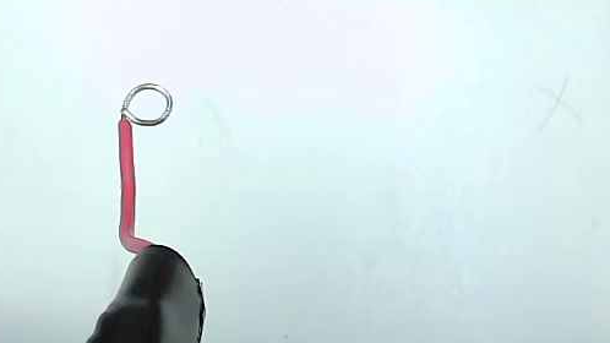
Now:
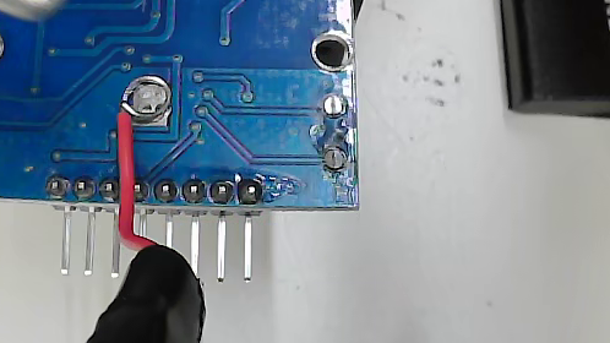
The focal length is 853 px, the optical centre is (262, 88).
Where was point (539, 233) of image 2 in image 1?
out of view
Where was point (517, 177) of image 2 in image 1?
out of view
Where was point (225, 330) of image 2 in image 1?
out of view
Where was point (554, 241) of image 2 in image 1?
out of view
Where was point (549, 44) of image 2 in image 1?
out of view
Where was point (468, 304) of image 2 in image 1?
out of view
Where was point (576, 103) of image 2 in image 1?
out of view
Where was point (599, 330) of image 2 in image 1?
out of view
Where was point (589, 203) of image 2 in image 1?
out of view
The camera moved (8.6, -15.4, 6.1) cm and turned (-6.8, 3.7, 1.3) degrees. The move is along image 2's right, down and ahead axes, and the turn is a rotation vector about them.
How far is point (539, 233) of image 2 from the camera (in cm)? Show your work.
Same point in image 1: out of view, so can't triangulate
Depth by eye ≈ 22.8 cm
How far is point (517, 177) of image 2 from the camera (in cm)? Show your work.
Same point in image 1: out of view, so can't triangulate
Depth by eye ≈ 23.3 cm
